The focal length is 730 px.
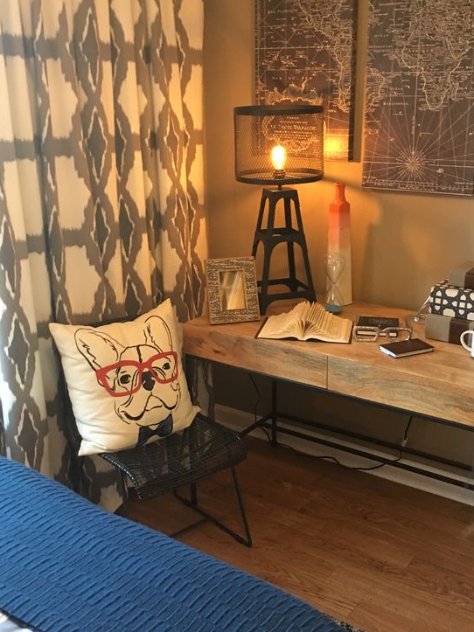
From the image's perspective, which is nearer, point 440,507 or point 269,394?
point 440,507

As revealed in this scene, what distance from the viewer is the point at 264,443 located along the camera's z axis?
3.20 m

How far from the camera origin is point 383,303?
277 cm

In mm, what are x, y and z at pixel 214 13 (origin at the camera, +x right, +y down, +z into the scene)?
(-88, -1205, 2951)

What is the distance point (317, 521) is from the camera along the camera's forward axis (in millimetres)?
2605

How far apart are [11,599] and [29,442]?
3.66ft

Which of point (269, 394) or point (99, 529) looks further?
point (269, 394)

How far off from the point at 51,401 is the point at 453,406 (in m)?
1.29

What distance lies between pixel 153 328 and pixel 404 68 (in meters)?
1.23

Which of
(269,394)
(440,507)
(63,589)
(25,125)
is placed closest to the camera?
(63,589)

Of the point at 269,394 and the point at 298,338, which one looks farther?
the point at 269,394

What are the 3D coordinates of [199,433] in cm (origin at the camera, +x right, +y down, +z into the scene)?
(-13, 40, 250)

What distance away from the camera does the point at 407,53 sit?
97.5 inches

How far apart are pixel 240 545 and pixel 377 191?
135cm

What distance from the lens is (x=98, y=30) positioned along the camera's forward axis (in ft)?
7.76

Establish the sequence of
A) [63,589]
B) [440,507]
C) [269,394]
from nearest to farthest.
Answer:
[63,589] < [440,507] < [269,394]

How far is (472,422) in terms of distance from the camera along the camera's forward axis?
2.04 metres

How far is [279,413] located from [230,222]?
845 millimetres

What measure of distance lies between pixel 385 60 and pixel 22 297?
57.2 inches

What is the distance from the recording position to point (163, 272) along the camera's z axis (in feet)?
9.27

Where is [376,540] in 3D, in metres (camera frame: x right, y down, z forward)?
(0.48, 0.77, 2.48)

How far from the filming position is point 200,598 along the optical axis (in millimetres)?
1273

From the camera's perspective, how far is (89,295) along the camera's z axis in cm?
247
